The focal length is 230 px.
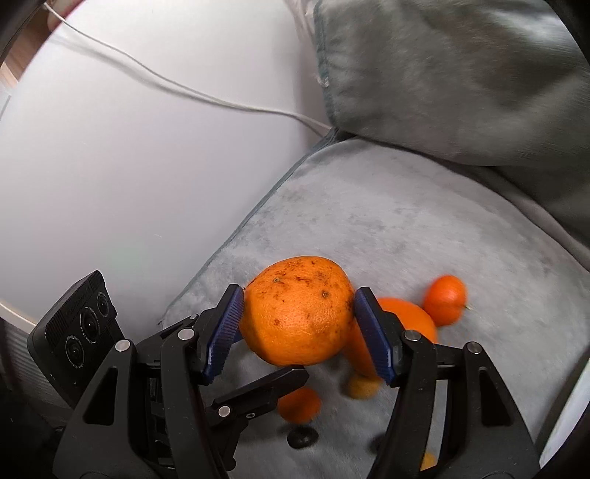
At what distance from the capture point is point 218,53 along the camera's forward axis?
18.5cm

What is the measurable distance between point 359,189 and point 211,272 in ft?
0.740

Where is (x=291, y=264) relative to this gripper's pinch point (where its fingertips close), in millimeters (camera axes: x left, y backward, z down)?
(4, -6, -18)

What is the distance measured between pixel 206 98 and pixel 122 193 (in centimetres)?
14.5

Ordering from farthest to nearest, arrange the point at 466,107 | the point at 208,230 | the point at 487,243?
1. the point at 208,230
2. the point at 487,243
3. the point at 466,107

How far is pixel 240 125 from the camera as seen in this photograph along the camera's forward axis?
25.5cm

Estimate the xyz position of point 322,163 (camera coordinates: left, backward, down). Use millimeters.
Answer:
(-35, -302, -96)

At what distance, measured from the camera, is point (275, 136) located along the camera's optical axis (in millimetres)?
293

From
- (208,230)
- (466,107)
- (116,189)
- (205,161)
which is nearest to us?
(466,107)

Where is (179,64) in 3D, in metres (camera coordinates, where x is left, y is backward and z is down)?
(0.125, -0.167, -0.179)

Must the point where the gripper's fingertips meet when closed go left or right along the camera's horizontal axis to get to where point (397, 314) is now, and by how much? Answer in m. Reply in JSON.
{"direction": "right", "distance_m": 0.066}

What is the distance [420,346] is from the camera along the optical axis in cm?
6.6

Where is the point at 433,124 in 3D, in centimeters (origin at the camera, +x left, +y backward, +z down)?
(-14.0, -18.1, -11.0)

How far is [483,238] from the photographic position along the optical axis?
162 mm

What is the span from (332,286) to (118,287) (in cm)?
30.9

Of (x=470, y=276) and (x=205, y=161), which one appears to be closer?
(x=470, y=276)

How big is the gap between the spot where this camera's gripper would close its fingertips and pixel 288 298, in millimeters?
19

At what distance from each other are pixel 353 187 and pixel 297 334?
0.201m

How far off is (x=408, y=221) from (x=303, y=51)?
0.257 meters

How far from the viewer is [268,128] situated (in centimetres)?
28.0

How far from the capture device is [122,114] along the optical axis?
0.525 ft

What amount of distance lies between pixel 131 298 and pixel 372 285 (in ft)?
1.091

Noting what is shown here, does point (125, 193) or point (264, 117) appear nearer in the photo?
point (125, 193)

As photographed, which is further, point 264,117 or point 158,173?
point 264,117

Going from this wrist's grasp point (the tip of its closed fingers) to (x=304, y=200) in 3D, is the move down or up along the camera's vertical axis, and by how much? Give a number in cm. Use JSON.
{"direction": "up", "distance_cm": 7.8}

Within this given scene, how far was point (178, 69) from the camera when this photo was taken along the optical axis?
0.171 m

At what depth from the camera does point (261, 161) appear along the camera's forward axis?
0.988 ft
